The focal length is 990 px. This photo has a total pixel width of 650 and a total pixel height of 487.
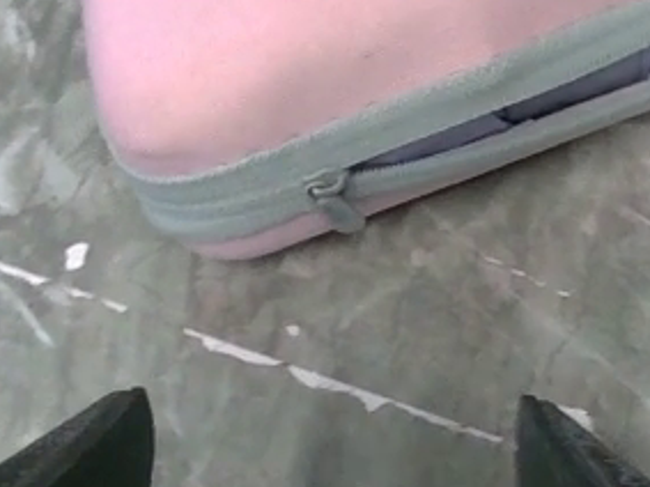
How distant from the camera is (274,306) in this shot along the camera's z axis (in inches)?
8.73

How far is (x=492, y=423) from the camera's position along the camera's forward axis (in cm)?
19.6

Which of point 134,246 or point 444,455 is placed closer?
point 444,455

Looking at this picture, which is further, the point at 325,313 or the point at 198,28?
the point at 325,313

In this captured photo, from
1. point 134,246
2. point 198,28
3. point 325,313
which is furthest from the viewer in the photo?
point 134,246

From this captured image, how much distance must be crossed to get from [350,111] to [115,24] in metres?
0.050

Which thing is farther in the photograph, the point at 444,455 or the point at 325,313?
the point at 325,313

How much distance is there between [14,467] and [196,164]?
0.291 ft

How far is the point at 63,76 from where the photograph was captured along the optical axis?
272 mm

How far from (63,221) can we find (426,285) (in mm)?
94

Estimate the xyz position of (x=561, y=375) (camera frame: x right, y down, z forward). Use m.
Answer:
(0.048, 0.027, 0.197)

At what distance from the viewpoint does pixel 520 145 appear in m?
0.200

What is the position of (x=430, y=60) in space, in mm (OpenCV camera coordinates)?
(19, -33, 179)

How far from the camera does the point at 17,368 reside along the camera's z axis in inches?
9.19

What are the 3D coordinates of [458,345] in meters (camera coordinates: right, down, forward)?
(0.028, 0.021, 0.205)

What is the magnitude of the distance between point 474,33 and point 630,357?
0.071 metres

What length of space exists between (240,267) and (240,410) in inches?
1.35

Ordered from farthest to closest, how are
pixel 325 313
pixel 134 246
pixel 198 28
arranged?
pixel 134 246
pixel 325 313
pixel 198 28

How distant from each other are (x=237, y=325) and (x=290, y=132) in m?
0.055

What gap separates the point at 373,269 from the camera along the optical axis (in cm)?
21.9

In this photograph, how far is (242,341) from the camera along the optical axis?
0.220 meters

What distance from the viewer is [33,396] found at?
229mm

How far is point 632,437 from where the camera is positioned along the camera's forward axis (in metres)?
0.187
